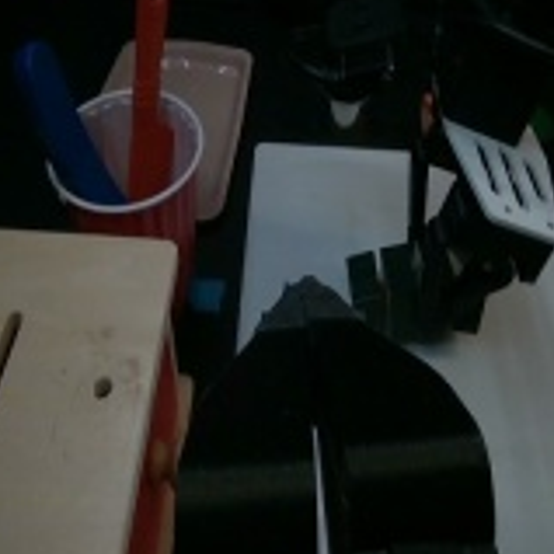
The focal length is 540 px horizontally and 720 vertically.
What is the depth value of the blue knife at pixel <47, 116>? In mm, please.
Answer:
268
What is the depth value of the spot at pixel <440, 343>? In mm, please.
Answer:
360
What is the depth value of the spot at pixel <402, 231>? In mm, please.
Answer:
416
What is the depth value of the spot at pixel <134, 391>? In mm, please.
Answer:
224
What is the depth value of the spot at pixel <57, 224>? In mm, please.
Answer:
438
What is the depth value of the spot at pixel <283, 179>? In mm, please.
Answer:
449
